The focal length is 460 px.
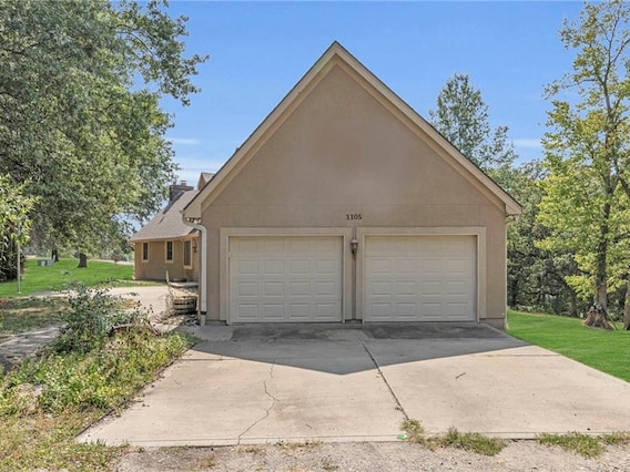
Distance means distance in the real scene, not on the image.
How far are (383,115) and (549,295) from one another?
22623mm

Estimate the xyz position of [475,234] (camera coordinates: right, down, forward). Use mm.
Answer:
(3851, -40, 11002)

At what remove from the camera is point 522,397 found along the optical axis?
5814 mm

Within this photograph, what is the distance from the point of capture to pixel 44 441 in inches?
172

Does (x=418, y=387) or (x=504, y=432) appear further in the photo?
(x=418, y=387)

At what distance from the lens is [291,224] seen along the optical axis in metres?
10.9

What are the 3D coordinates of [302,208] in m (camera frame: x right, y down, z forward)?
(-0.30, -0.65, 10.94)

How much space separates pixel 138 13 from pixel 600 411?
13495mm

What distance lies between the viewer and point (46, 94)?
9.37 meters

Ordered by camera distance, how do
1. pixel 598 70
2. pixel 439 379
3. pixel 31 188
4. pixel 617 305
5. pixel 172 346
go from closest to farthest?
pixel 439 379
pixel 172 346
pixel 31 188
pixel 598 70
pixel 617 305

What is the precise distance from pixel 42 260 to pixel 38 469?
145 feet

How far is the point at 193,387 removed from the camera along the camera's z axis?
6.28 m

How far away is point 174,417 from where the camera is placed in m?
5.17

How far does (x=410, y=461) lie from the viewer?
13.4 feet

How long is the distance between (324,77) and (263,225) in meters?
3.86

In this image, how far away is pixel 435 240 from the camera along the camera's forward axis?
11144mm

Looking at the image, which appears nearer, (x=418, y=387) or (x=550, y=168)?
(x=418, y=387)

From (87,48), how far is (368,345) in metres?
8.63

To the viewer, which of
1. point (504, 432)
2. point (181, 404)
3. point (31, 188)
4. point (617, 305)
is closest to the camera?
point (504, 432)

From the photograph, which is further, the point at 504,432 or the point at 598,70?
the point at 598,70

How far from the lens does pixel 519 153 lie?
3136cm

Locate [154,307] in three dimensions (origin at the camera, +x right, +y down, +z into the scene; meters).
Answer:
(-5.03, 2.25, 14.48)

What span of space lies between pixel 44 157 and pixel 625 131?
1716 cm
